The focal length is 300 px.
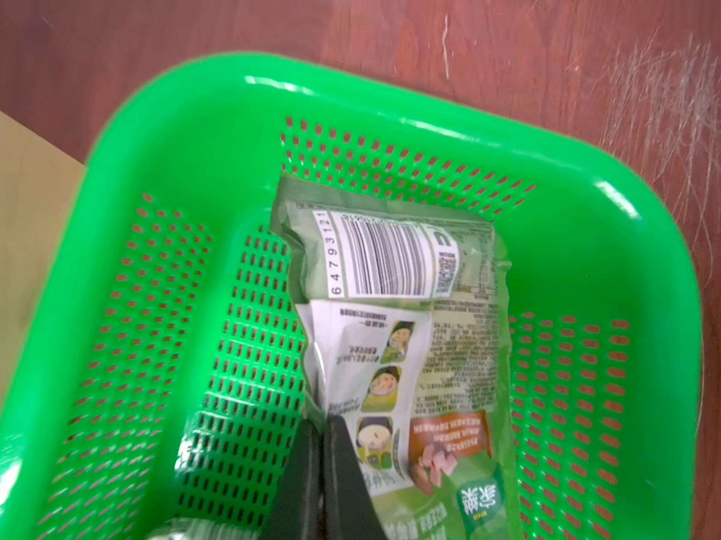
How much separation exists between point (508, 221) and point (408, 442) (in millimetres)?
132

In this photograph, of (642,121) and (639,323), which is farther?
(642,121)

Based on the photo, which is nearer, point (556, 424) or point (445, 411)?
point (445, 411)

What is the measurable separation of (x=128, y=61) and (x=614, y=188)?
0.314 meters

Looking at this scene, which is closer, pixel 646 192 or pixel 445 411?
pixel 445 411

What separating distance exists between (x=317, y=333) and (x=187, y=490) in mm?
179

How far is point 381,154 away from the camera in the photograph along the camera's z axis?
0.151 m

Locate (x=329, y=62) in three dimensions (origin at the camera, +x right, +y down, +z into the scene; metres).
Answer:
(-0.026, -0.153, 0.235)

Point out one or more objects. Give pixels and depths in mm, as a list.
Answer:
- held packet (394,303): 104 mm

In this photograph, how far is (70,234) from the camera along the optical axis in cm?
10.3

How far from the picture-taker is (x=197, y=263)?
0.171 meters

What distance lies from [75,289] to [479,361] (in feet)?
0.530

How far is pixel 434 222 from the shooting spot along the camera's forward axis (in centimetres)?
12.5

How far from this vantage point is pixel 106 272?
112mm

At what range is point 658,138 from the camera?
0.918 feet

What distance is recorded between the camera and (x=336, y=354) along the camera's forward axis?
0.297 ft

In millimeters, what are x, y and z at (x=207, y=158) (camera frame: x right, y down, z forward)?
(-76, -52, 141)

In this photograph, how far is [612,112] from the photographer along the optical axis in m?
0.275
